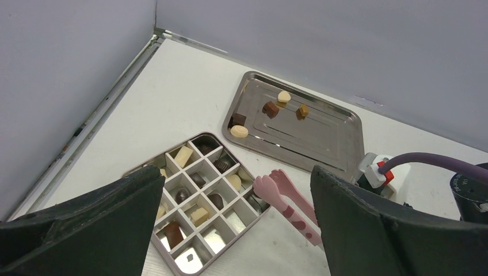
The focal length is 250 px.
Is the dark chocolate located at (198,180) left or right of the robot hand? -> Hmm, left.
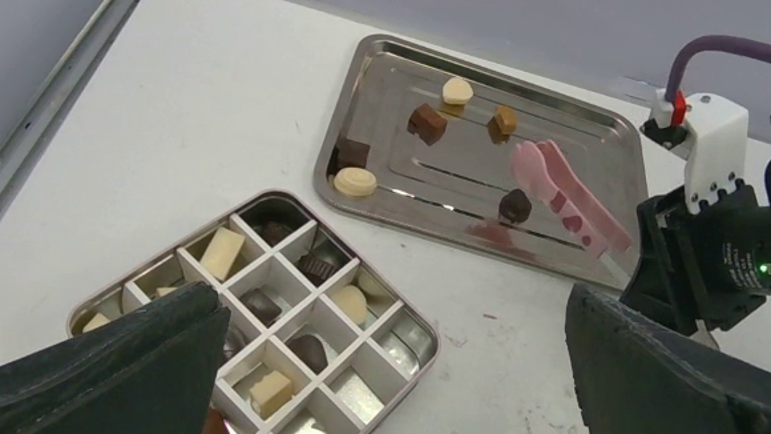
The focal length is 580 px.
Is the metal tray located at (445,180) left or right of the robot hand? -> Hmm, right.
